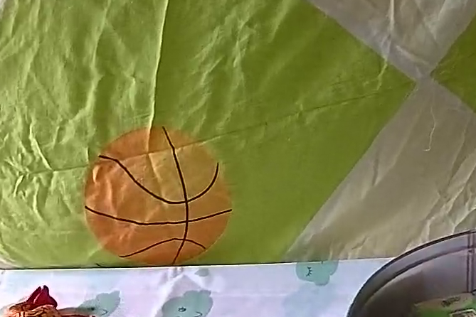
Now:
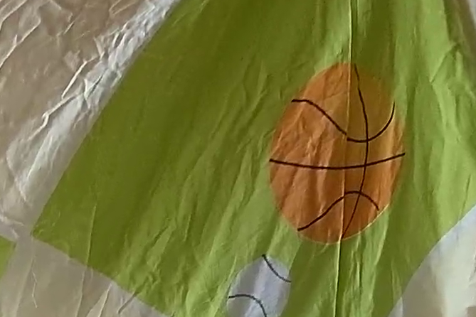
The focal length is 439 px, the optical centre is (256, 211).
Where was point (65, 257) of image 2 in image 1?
[458, 101]
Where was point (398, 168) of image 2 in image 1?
out of view
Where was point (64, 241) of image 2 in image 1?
[459, 85]
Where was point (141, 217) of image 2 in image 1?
out of view
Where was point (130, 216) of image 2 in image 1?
out of view
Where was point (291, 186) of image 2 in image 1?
out of view
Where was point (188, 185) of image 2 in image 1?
out of view
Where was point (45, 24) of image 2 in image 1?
out of view
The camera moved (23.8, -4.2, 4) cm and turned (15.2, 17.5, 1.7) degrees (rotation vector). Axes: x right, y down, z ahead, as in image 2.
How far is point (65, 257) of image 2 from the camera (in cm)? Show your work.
In image 1: (458, 101)
Lens distortion: too large to triangulate
Depth by eye ≈ 37.2 cm
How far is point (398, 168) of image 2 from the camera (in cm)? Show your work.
In image 1: out of view, so can't triangulate
Depth by eye ≈ 41.0 cm
